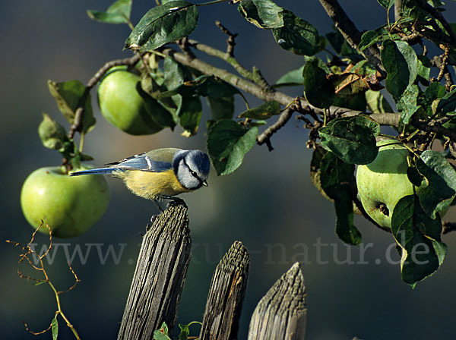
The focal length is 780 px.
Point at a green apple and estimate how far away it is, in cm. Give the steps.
Position in the image: (384, 181)
Edge pixels: (375, 221), (394, 140)
Size in the image = √((394 - 375)² + (221 - 140)²) = 83 px
Actual size ≈ 6.3 cm
Depth = focal length × actual size / size in the image = 780 × 6.3 / 83 = 59.2 cm
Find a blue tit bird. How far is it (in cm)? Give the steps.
Position in the image: (159, 172)
Edge pixels: (70, 175), (208, 171)
Size in the image = √((208 - 70)² + (175 - 171)²) = 138 px
Actual size ≈ 12.0 cm
Depth = focal length × actual size / size in the image = 780 × 12.0 / 138 = 67.8 cm
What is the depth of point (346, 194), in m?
0.640
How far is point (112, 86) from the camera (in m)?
0.810
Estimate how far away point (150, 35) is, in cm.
60.1
